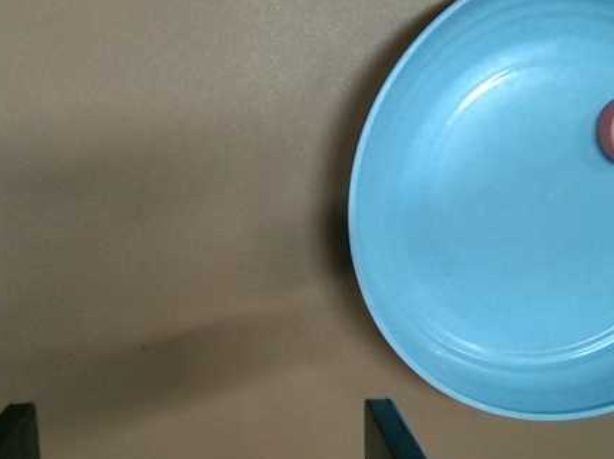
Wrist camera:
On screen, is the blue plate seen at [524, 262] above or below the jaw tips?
In the photo, the blue plate seen at [524, 262] is above the jaw tips.
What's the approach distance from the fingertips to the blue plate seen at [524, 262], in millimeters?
I'd say 90 mm.
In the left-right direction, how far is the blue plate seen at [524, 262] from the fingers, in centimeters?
About 14.2 cm right, I think.
